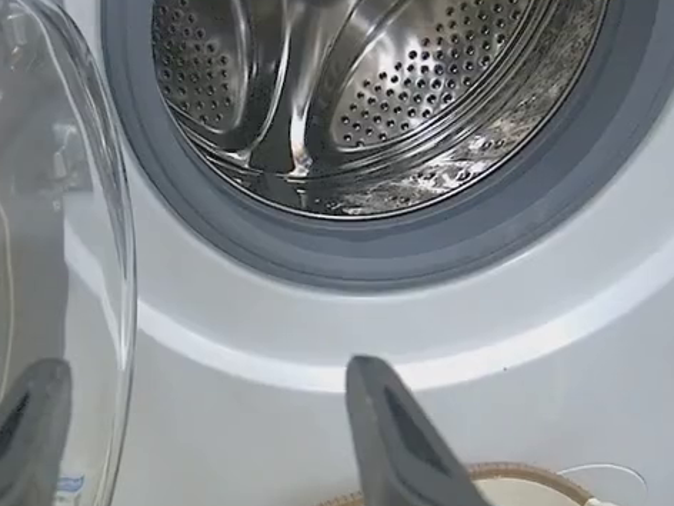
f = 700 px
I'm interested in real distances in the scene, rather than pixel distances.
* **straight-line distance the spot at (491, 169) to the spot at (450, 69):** 33.9 centimeters.
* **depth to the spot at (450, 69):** 82.7 centimeters.
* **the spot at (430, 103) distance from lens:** 84.2 centimeters.
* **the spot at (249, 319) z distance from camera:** 51.3 centimeters.
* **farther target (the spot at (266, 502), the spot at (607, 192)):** The spot at (266, 502).
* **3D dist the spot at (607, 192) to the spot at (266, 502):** 35.8 centimeters.
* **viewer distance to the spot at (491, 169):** 51.9 centimeters.
